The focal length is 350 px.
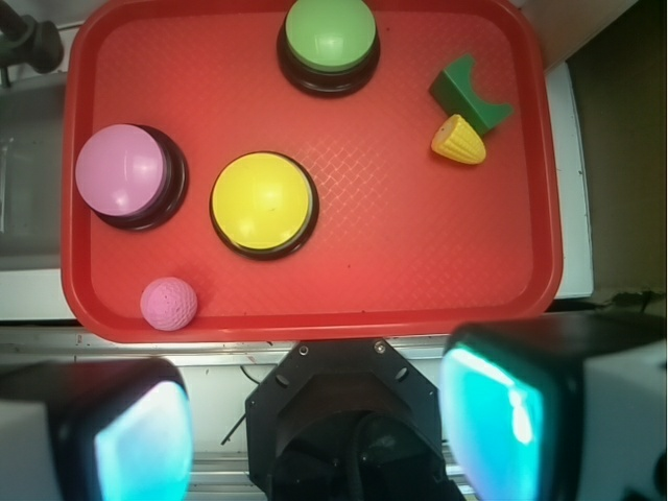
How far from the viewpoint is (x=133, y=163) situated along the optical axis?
263 millimetres

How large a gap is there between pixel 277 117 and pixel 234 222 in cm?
11.1

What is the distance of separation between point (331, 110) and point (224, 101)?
96 millimetres

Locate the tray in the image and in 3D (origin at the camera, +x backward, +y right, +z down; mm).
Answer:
(418, 283), at (-297, 87, 24)

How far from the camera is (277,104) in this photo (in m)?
0.305

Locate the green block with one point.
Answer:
[470, 94]

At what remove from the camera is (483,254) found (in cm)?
30.0

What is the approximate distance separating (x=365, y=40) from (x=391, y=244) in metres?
0.170

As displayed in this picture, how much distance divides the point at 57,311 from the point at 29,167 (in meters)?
0.140

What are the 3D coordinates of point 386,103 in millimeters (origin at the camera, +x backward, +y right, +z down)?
(-306, 62, -137)

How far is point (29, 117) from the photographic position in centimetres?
30.8

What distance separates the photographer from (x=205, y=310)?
0.960 ft

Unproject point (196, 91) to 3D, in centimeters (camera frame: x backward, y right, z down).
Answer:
(-30.4, -10.9, -14.8)

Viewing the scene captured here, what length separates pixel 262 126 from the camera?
30.3 cm

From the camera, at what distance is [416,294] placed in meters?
0.296

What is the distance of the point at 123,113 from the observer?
0.988 ft
